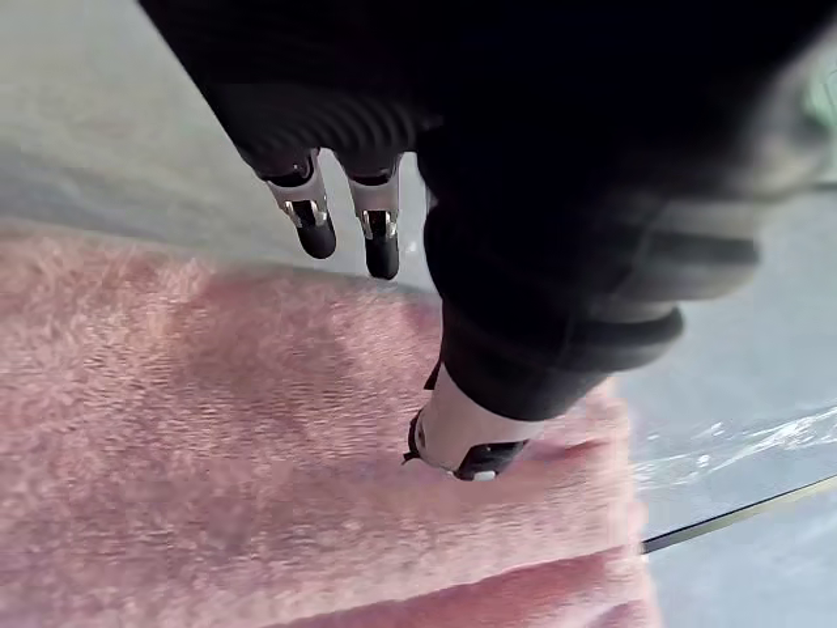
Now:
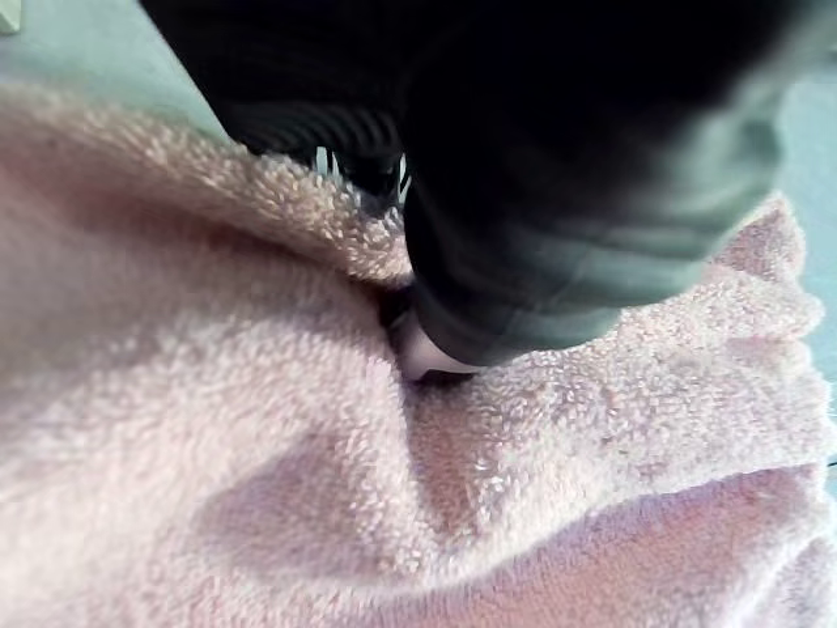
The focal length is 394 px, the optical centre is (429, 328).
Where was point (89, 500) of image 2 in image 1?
out of view
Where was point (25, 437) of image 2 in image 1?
out of view
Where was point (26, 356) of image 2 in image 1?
out of view
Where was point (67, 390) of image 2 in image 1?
out of view
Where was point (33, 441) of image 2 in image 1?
out of view
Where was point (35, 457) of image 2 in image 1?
out of view
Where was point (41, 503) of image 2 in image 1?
out of view
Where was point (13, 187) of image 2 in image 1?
out of view
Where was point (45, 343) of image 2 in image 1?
out of view
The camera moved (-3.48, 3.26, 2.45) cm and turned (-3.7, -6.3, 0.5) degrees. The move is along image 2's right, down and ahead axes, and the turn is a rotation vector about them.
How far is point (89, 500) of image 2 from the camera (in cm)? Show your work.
In image 1: out of view, so can't triangulate
Depth by eye ~ 9.0 cm
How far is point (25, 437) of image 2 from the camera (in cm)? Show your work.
In image 1: out of view, so can't triangulate
Depth by eye ~ 9.1 cm
